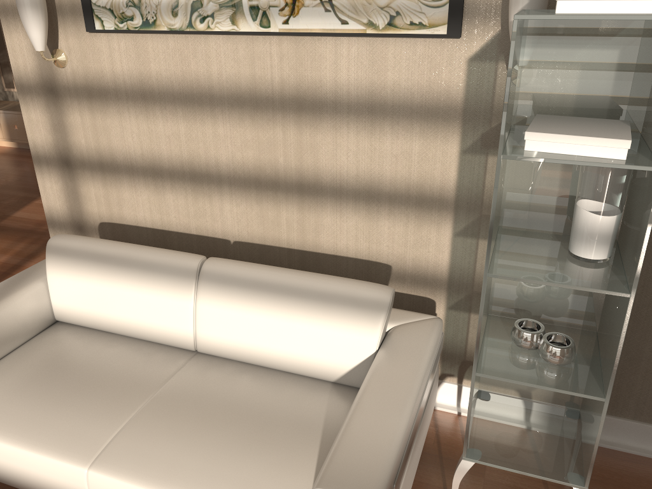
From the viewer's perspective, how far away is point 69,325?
236 cm

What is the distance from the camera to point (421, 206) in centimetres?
215

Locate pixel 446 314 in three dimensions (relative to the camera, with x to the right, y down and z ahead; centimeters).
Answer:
(49, 29, 229)

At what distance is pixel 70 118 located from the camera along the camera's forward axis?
2.57m

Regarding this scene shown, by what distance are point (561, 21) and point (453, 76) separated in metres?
0.46

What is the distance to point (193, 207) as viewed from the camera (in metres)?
2.53

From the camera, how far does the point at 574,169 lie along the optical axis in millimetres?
1646

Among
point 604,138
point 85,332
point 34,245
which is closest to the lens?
point 604,138

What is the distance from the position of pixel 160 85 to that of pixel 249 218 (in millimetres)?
659

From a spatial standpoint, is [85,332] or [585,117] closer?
[585,117]

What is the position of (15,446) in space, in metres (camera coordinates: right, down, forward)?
(-0.96, 0.62, 1.75)

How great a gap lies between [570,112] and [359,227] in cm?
93

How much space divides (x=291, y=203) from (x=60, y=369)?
3.53 ft

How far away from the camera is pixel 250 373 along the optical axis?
2.03 metres

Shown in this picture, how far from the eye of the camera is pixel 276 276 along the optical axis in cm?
200

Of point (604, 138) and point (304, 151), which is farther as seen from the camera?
point (304, 151)

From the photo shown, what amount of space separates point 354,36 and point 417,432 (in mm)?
1351

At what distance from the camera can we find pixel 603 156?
1323mm

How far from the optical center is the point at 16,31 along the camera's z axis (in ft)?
8.17

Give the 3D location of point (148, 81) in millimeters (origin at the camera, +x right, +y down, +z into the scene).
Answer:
(-740, -681, 2355)

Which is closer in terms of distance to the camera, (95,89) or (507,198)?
(507,198)

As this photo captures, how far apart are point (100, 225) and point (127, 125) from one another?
1.85 ft

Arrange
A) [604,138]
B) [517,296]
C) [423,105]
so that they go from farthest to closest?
[423,105], [517,296], [604,138]
